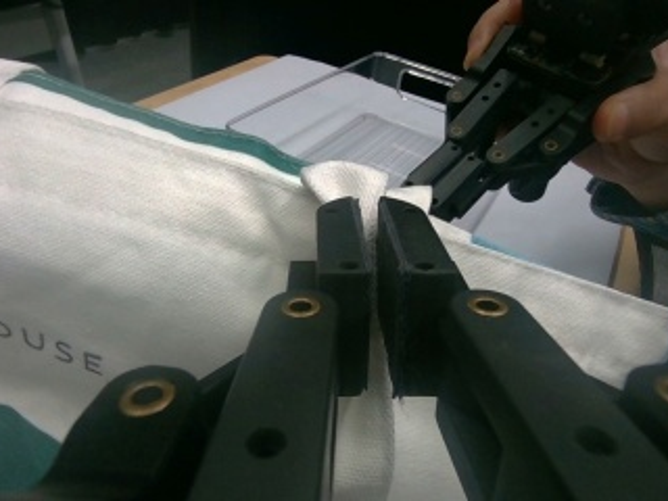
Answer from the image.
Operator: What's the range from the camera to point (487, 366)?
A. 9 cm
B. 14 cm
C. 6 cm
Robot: C
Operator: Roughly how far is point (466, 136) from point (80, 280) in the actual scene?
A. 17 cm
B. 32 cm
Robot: A
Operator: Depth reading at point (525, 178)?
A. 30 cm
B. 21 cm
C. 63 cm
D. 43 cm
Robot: B
